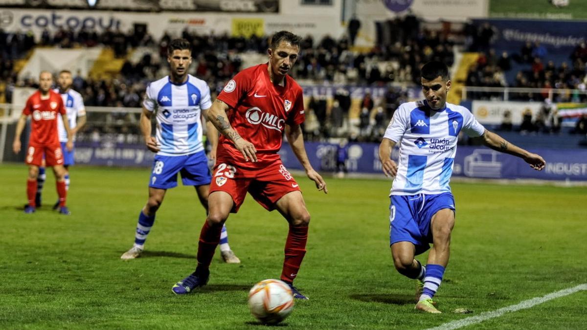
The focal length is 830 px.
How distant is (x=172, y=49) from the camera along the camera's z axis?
9.89 m

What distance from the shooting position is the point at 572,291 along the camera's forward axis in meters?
8.52

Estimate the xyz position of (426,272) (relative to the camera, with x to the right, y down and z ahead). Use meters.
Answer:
(1.16, 0.94, 7.25)

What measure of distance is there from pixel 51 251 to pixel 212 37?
37.8m

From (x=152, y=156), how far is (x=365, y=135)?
9.37m

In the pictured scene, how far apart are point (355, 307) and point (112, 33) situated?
148 feet

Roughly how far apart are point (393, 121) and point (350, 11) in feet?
141

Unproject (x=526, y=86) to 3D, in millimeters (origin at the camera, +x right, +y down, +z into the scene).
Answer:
(10839, -3647, 38656)

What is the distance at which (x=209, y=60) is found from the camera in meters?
45.1

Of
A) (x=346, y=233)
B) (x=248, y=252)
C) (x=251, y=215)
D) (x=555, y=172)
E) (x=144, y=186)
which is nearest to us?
(x=248, y=252)

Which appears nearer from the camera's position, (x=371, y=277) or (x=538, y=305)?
(x=538, y=305)

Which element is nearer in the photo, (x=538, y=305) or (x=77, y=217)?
(x=538, y=305)

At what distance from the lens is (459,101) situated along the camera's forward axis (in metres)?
38.9

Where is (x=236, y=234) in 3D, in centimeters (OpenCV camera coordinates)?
(-96, 117, 1402)

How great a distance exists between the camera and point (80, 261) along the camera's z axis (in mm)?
10086

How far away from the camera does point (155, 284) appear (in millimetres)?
8469

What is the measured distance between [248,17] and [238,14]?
0.73m

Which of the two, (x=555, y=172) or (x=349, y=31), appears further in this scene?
(x=349, y=31)

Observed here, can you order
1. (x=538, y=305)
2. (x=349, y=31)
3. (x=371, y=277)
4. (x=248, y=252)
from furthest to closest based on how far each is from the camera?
(x=349, y=31) > (x=248, y=252) > (x=371, y=277) > (x=538, y=305)

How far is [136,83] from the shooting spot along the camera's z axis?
143 ft

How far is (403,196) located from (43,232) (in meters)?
7.48

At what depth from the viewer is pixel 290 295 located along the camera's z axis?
21.3ft

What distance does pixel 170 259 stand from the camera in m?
10.6
